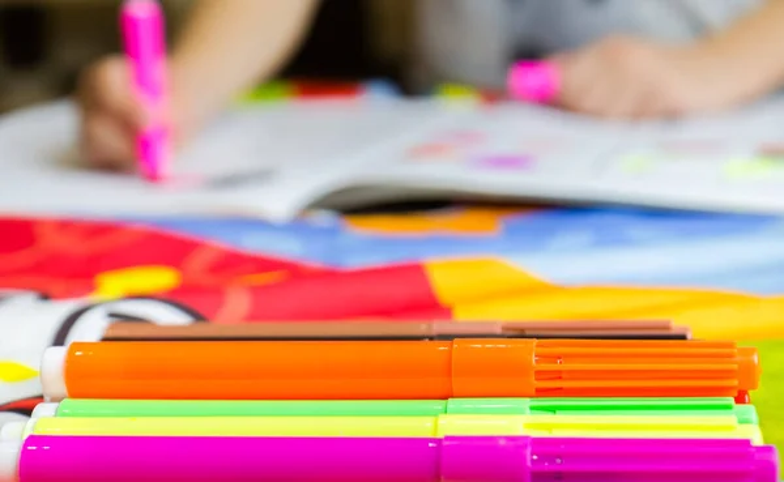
The true length of the green felt-tip pen @ 414,409, not its pixel size, is 13.9cm.
The true length of the orange felt-tip pen @ 401,370, not its pixel size, is 14.0cm.
The green felt-tip pen @ 414,409 has a depth from the camera of 30.5cm.
The range from the camera to the orange felt-tip pen @ 401,370 is 31.2cm.
Edge to edge, the orange felt-tip pen @ 401,370 spans 1.0cm.
